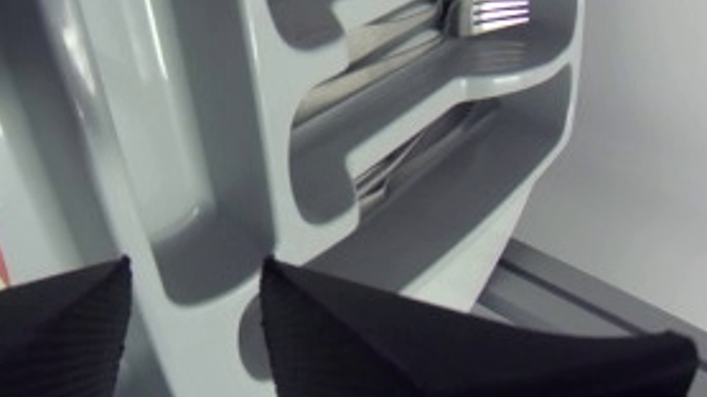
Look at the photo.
Q1. Check if pixel (316, 95) is closer to camera than pixel (563, 202).
A1. yes

Q2. Is pixel (72, 103) less than 9 centimetres away from where the picture was taken?
A2. no

Q3. what depth is pixel (270, 171) at
I need it in cm. Tell me briefly.
A3. The estimated depth of pixel (270, 171) from the camera is 17 centimetres.

